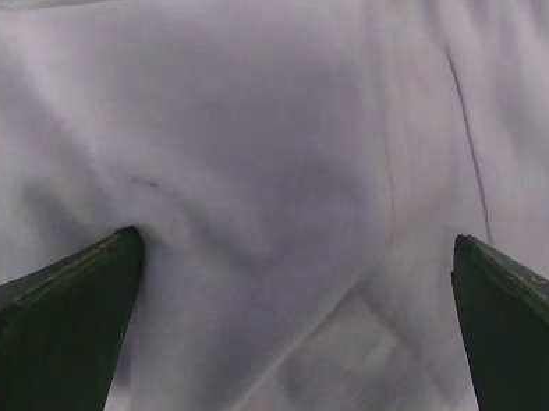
Along the gripper's forward direction, how far do the fingertips have left to the cloth seen at [310, 61]? (in mm) Answer: 39 mm
Relative to my fingertips, how far to the side is the cloth seen at [310, 61]? (in mm) Answer: right: 4 mm
